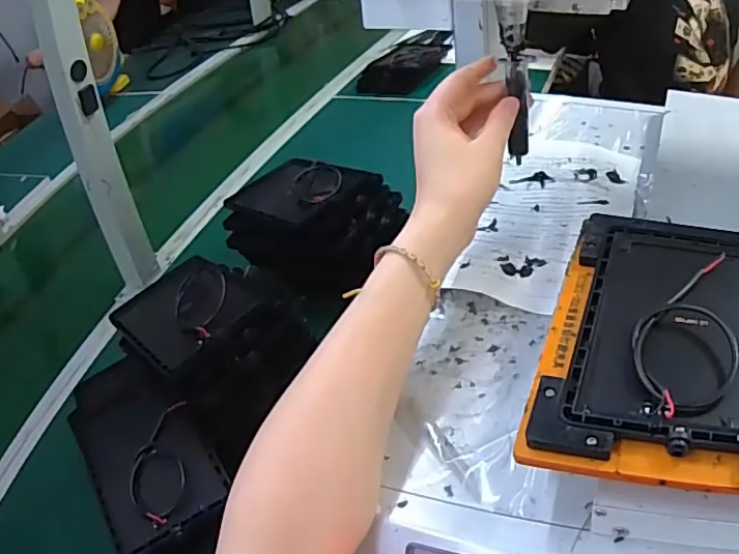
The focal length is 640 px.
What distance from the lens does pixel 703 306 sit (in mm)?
317

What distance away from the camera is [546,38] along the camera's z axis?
3.946 ft

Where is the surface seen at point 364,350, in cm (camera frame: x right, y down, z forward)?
(-0.4, 3.9, 34.4)

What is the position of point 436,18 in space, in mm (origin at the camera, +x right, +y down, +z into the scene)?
(52, -240, 561)

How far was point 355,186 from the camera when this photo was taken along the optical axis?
0.69 metres

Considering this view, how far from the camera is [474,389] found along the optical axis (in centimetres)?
38.4

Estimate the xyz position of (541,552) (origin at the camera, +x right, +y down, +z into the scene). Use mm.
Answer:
(79, 141, 294)

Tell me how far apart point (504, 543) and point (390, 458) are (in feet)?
0.27

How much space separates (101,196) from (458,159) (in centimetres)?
55.8

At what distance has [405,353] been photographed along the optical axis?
14.35 inches

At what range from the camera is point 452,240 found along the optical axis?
37.9cm

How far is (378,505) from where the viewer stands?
0.33m

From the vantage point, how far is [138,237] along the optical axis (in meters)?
0.81

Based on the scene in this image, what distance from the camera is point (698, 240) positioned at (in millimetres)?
360
